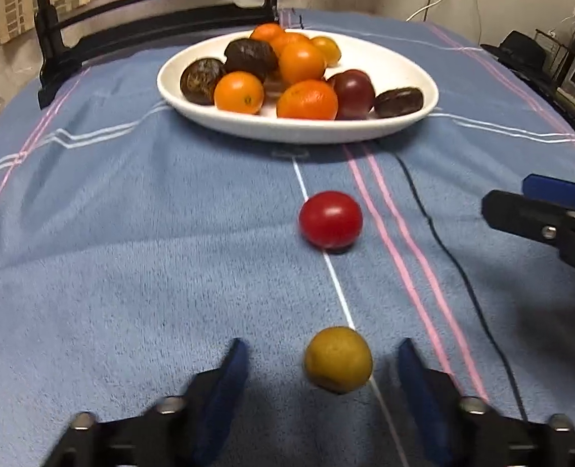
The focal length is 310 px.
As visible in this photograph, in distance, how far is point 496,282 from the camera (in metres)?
0.150

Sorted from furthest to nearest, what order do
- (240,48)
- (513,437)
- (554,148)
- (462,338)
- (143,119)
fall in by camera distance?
(554,148) > (143,119) > (240,48) > (462,338) > (513,437)

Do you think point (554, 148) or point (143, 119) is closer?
point (143, 119)

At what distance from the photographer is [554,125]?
300 mm

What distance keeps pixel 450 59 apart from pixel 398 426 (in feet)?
1.783

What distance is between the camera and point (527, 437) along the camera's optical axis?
5.0 centimetres

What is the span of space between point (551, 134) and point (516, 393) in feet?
1.198

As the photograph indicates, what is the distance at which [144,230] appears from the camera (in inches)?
6.57

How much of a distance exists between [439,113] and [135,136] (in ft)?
0.918

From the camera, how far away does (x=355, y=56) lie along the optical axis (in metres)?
0.318

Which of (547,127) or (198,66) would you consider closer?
(198,66)

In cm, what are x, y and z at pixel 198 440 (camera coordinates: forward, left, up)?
(6.2, 2.3, -4.9)

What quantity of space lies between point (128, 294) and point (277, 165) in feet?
0.399

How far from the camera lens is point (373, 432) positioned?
104 mm

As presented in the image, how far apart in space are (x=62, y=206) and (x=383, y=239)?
0.715 feet

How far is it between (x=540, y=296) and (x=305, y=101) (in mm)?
197

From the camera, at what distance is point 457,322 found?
0.136m

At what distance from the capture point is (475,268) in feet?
0.511

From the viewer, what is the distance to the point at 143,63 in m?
0.342

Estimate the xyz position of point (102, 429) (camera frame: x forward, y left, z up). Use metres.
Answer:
(0.062, 0.053, -0.051)

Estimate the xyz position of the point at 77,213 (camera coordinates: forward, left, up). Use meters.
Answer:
(0.176, 0.143, 0.018)

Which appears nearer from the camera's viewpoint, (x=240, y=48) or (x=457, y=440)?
(x=457, y=440)

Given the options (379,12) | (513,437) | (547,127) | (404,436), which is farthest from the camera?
(379,12)
